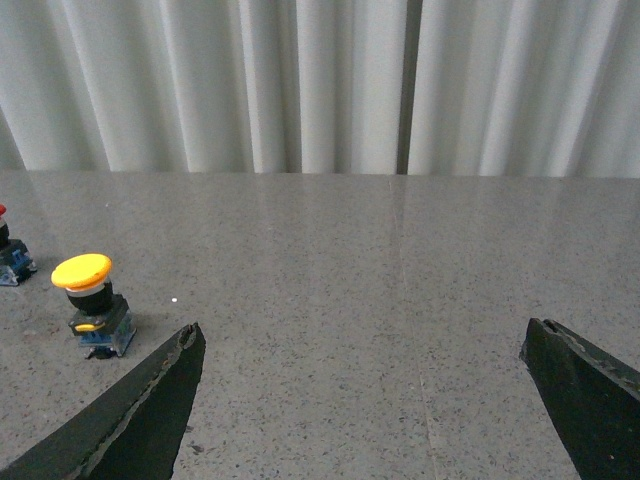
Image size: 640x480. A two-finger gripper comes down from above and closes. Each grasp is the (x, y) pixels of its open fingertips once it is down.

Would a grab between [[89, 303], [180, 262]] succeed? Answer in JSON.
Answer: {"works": false, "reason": "finger_hits_object"}

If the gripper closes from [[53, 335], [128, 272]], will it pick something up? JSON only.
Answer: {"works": true}

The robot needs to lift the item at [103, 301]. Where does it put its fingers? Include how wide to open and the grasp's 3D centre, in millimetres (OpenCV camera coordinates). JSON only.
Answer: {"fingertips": [[47, 317], [135, 287]], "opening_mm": 60, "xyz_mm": [-169, 43, 295]}

